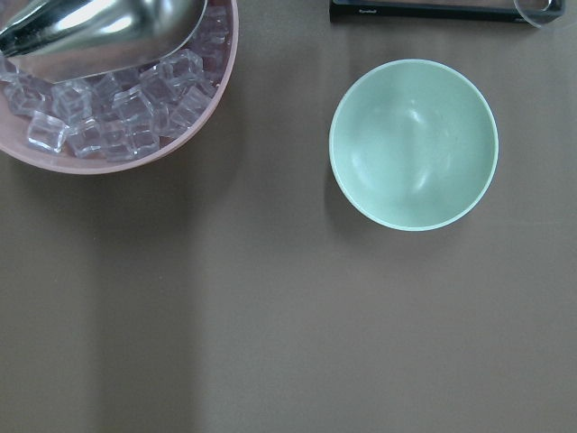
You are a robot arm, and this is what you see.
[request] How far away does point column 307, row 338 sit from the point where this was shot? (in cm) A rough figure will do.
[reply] 38 cm.
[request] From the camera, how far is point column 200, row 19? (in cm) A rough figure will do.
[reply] 29 cm.
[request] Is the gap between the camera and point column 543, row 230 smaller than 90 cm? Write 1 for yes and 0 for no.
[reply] 1
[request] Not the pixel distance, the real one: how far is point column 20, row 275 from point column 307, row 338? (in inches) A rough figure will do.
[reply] 10 in.
